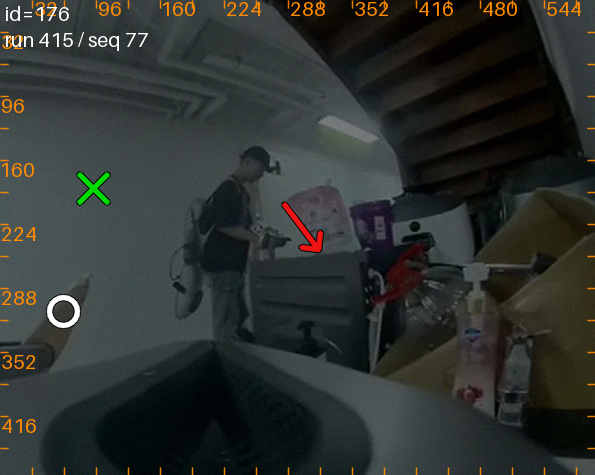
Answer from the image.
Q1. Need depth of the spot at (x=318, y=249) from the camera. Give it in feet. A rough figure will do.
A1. 3 ft

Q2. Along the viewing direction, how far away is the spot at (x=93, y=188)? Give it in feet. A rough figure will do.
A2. 6 ft

